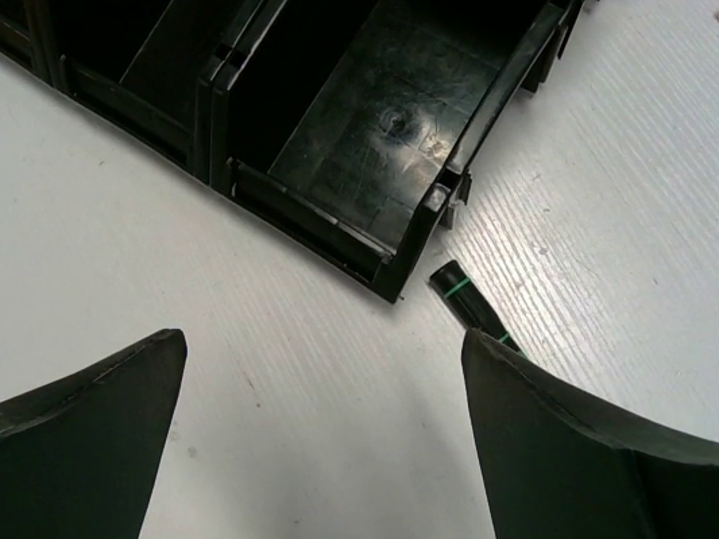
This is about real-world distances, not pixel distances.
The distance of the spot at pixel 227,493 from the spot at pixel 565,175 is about 10 in.
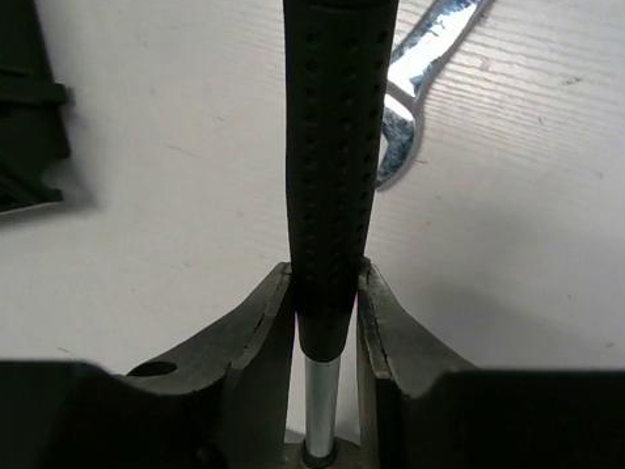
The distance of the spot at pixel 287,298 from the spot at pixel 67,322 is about 9 in.
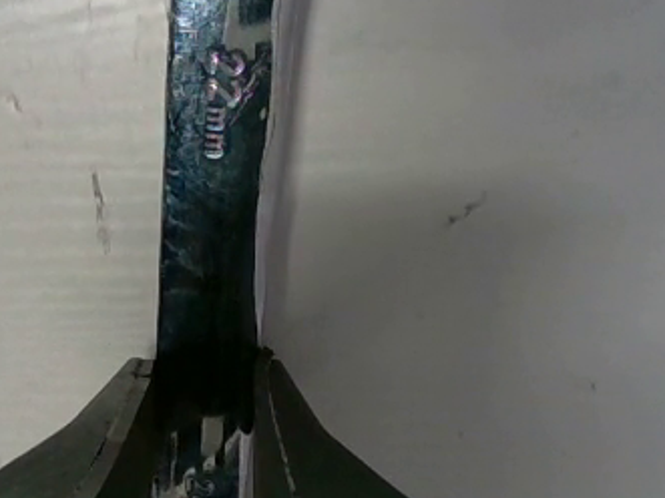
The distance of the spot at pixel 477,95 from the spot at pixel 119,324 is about 3 in.
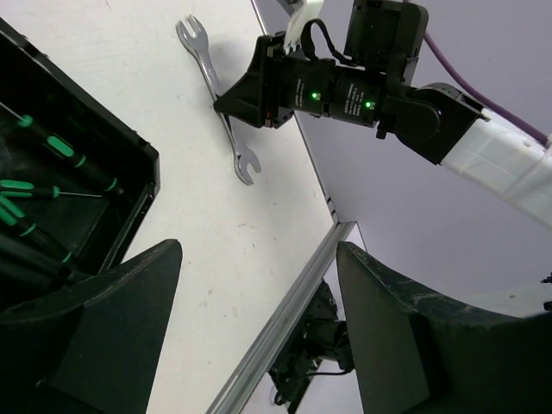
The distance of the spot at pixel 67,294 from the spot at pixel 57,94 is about 8 in.
